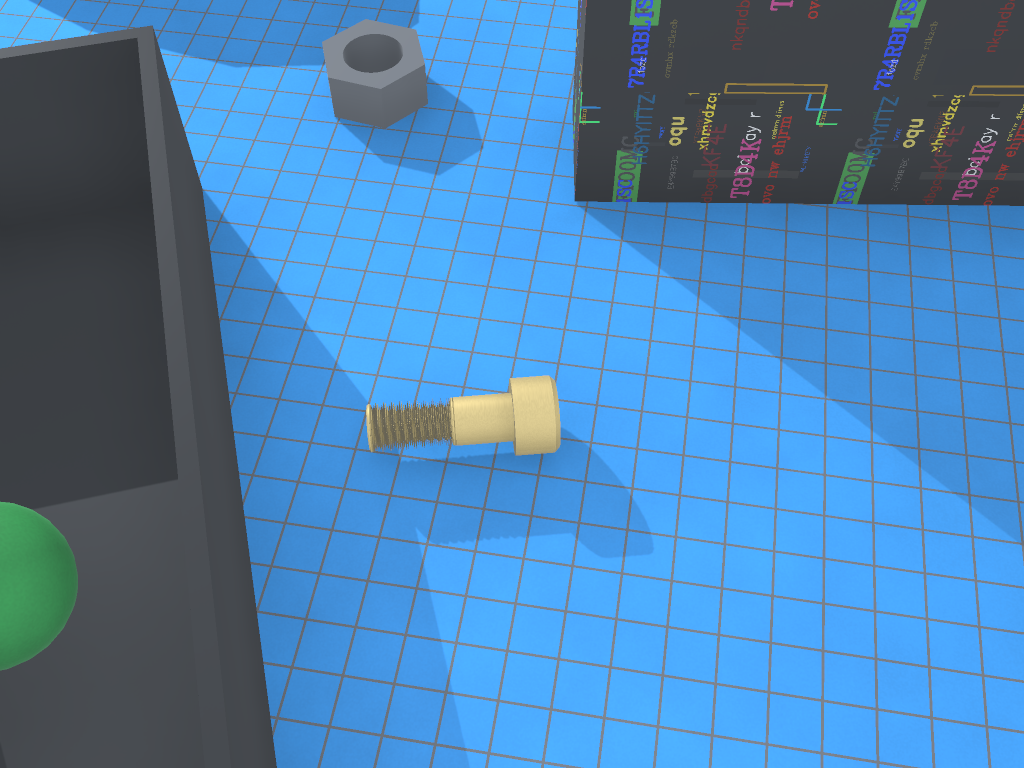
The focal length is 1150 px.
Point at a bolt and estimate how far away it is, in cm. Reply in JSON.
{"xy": [476, 419], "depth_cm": 35.8}
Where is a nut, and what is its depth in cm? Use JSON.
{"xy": [378, 89], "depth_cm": 44.7}
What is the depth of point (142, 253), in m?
0.420
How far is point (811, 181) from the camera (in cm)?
42.8
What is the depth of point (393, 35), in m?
0.466
